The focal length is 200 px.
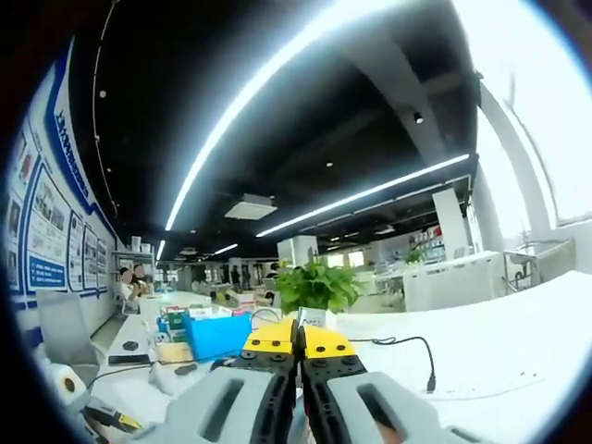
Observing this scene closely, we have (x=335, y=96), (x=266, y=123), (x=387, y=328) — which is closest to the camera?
(x=387, y=328)

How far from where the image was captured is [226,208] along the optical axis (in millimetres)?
4102

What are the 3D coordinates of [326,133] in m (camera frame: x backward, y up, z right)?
(-2.445, 1.294, 0.262)

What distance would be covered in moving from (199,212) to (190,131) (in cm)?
245.9

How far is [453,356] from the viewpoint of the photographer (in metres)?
0.295

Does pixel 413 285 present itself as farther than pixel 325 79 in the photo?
No

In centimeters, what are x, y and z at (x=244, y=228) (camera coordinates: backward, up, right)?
(-518.1, -0.5, -172.0)

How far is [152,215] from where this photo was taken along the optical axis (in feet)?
12.275

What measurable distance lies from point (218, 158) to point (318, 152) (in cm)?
152.0

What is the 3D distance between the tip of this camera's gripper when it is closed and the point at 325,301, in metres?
0.609

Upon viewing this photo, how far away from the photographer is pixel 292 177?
3348mm

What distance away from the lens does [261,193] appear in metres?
3.735

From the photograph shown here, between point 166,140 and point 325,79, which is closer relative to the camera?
point 325,79

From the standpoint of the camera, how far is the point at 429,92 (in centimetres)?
163.4

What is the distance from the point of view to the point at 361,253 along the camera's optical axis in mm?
4910

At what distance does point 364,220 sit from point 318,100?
361.7 centimetres

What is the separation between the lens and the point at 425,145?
261.3 centimetres

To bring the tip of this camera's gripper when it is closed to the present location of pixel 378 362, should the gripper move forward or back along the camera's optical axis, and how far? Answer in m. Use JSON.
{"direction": "forward", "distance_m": 0.281}

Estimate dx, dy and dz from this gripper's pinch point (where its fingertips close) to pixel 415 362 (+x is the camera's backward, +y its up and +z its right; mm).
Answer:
(-220, -275, 256)

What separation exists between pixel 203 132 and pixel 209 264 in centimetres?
431.5

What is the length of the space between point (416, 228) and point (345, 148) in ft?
11.050

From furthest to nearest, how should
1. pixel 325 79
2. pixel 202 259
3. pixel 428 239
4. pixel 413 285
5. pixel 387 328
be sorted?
pixel 202 259 > pixel 428 239 > pixel 325 79 > pixel 413 285 > pixel 387 328

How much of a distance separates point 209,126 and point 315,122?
4.468ft

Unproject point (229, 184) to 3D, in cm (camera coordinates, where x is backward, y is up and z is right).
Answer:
(-328.5, 79.8, -140.2)

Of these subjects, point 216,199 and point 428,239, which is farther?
point 428,239

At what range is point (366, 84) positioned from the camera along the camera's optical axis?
1682 millimetres

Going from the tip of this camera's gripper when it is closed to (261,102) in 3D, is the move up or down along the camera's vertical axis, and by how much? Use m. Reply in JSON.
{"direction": "up", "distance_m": 1.482}
